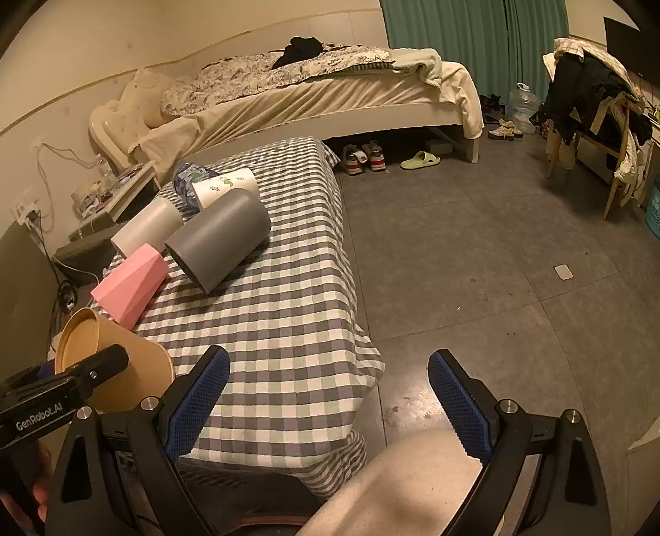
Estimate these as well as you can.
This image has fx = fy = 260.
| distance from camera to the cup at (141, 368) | 14.7 cm. |
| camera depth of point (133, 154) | 112.3 cm. |
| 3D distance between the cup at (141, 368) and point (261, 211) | 18.5 cm. |
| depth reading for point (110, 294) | 20.9 cm. |
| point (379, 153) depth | 133.9 cm. |
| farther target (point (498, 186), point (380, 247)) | Point (498, 186). |
